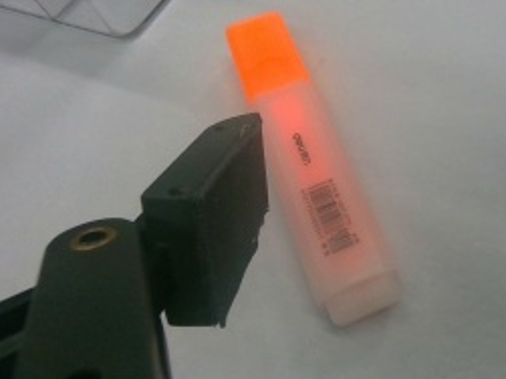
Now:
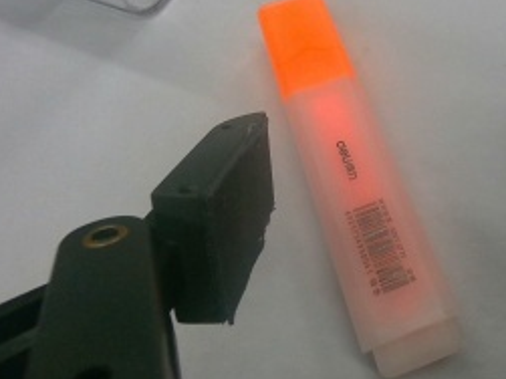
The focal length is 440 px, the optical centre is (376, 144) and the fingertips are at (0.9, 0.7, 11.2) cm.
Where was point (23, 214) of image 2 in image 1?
[20, 216]
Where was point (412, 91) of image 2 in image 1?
[362, 93]
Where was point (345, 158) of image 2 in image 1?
[301, 147]
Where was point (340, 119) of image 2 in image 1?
[297, 115]
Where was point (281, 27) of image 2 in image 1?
[245, 42]
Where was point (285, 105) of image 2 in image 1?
[250, 106]
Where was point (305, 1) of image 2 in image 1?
[266, 19]
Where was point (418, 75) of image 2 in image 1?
[368, 80]
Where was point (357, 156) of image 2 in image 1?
[311, 145]
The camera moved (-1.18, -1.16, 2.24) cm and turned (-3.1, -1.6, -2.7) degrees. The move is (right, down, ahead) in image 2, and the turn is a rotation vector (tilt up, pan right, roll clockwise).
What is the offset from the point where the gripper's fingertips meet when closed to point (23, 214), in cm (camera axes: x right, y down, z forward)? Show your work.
Same point in image 1: (20, 216)
Lens distortion: small
Without the rotation = (20, 216) rotated by (3.1, 1.6, 2.7) degrees = (40, 174)
Parallax in y = 174 - 214 = -40 px
Pixels from centre = 174 - 144 = 30 px
Depth = (focal length * move down - pixels from centre * move ahead) / parallax = (440 * (-1.16) - 30 * 2.24) / (-40) = (-510.4 - 67.2) / (-40) = -577.6 / (-40) = 14.4 cm
Right of the camera = (x - centre x) * depth / focal length = (23 - 376) * 14.4 / 440 = -11.6 cm
Down from the camera = (y - centre y) * depth / focal length = (214 - 144) * 14.4 / 440 = 2.3 cm
Offset = (right, down, depth) - fingertips = (-11.6, 2.3, 14.4) - (0.9, 0.7, 11.2) = (-12.5, 1.6, 3.2) cm
Between the fingers? no
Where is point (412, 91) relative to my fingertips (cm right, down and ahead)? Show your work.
Same point in image 1: (362, 93)
Lens distortion: small
Without the rotation = (362, 93) rotated by (3.1, 1.6, 2.7) degrees = (377, 68)
Parallax in x = 377 - 412 = -35 px
Pixels from centre = 377 - 376 = 1 px
Depth = (focal length * move right - pixels from centre * move ahead) / parallax = (440 * (-1.18) - 1 * 2.24) / (-35) = (-519.2 - 2.24) / (-35) = -521.44 / (-35) = 14.9 cm
Right of the camera = (x - centre x) * depth / focal length = (412 - 376) * 14.9 / 440 = 1.2 cm
Down from the camera = (y - centre y) * depth / focal length = (91 - 144) * 14.9 / 440 = -1.8 cm
Offset = (right, down, depth) - fingertips = (1.2, -1.8, 14.9) - (0.9, 0.7, 11.2) = (0.3, -2.5, 3.7) cm
Between the fingers? no
